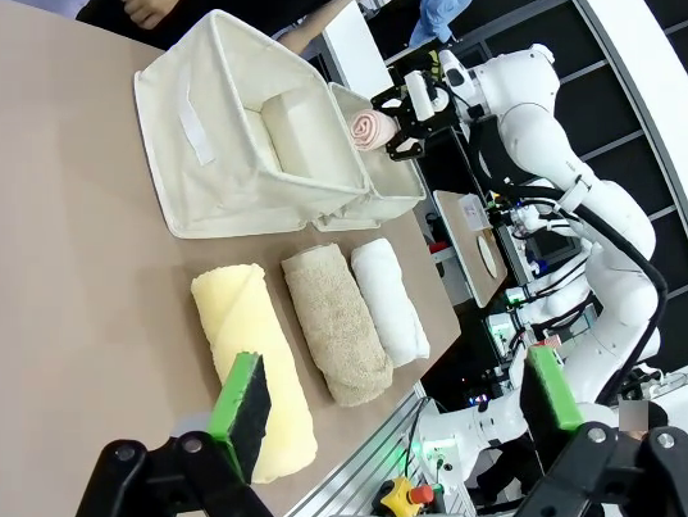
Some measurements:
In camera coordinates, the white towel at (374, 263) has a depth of 77.8 cm.
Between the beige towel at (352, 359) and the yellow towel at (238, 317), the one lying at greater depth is the beige towel.
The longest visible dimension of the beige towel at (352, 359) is 20.5 cm.
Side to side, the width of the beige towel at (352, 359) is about 8.8 cm.
